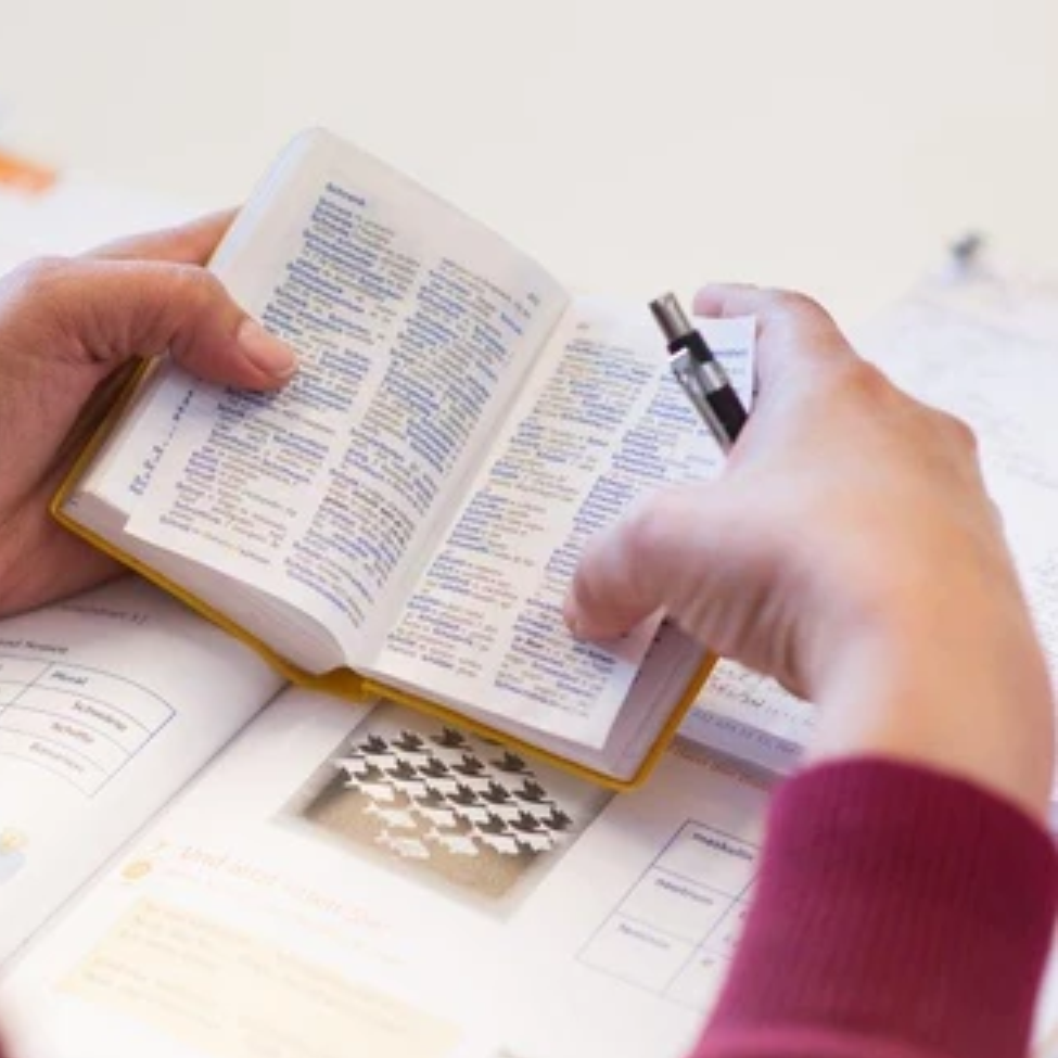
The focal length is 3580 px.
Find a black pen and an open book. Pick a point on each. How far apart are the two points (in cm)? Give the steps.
Black pen: pixel (701, 372), depth ≈ 83.3 cm
Open book: pixel (415, 470), depth ≈ 86.3 cm
Offset across the image ≈ 6.9 cm
Depth offset = 86.3 − 83.3 = 3.0 cm
Distance = √(offset across the image² + depth offset²) = √(6.9² + 3.0²) = 7.5 cm
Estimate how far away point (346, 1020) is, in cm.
76.5
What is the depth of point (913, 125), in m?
1.084
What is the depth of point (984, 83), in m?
1.102
